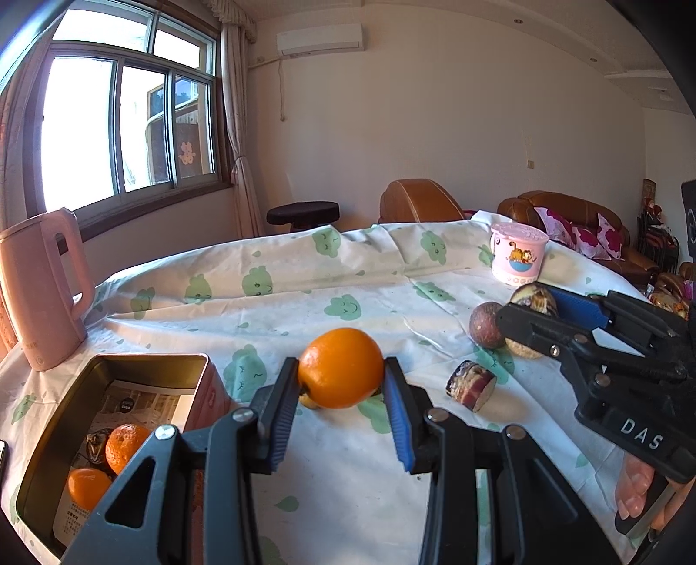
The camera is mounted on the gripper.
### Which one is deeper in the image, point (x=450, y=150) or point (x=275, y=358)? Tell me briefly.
The farther one is point (x=450, y=150).

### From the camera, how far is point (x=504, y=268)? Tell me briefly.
It's about 1.2 ft away.

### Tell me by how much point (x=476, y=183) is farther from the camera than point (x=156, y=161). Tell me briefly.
About 3.0 ft.

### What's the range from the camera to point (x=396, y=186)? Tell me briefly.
It's about 4.9 ft away.

